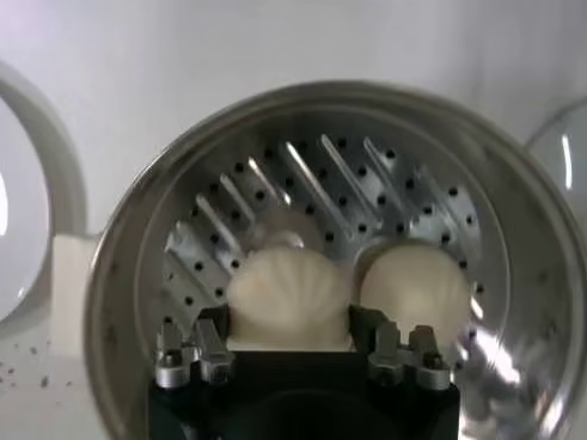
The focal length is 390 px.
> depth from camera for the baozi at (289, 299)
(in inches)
8.9
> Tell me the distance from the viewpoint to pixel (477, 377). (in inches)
12.2
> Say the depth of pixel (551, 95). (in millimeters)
429
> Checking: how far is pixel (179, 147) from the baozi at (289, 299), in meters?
0.105
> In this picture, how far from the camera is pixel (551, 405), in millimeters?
250
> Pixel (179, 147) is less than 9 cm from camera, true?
Nope.
